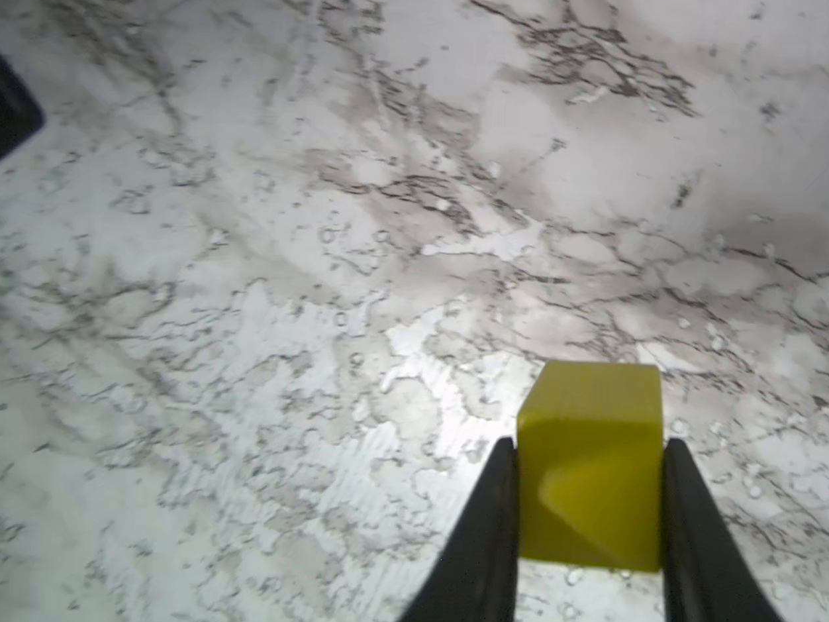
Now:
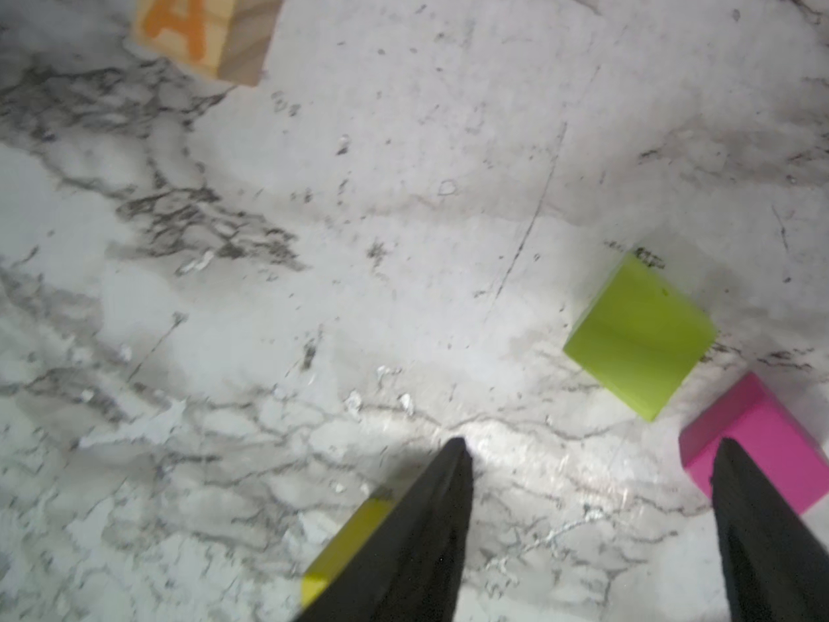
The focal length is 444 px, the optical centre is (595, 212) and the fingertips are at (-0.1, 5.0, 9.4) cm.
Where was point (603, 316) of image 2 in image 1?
out of view
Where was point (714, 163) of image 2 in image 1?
out of view
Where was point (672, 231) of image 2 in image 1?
out of view
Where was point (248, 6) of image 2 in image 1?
out of view
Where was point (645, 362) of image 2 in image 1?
out of view
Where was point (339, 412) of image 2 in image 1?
[701, 251]
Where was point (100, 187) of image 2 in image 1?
[506, 13]
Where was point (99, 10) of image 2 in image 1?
out of view
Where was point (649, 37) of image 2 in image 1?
out of view
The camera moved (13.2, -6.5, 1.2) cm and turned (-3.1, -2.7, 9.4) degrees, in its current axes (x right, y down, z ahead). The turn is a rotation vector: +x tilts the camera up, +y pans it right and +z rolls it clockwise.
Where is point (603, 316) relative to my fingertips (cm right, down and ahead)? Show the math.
Same point in image 1: out of view, so can't triangulate
Depth ≈ 11.9 cm
Right of the camera ≈ 0.2 cm
Down from the camera ≈ 2.6 cm
From the fingertips = (right, down, depth) − fingertips = (0.2, 2.6, 11.9) − (-0.1, 5.0, 9.4) = (0.3, -2.4, 2.5) cm
Between the fingers? no
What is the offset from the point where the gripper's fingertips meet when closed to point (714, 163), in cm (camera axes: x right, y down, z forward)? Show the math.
Same point in image 1: out of view, so can't triangulate
Depth ≈ 12.7 cm
Right of the camera = (x − centre x) × depth ÷ focal length = (714 − 595) × 12.7 ÷ 444 = 3.4 cm
Down from the camera = (y − centre y) × depth ÷ focal length = (163 − 212) × 12.7 ÷ 444 = -1.4 cm
From the fingertips = (right, down, depth) − fingertips = (3.4, -1.4, 12.7) − (-0.1, 5.0, 9.4) = (3.5, -6.4, 3.3) cm
Between the fingers? no
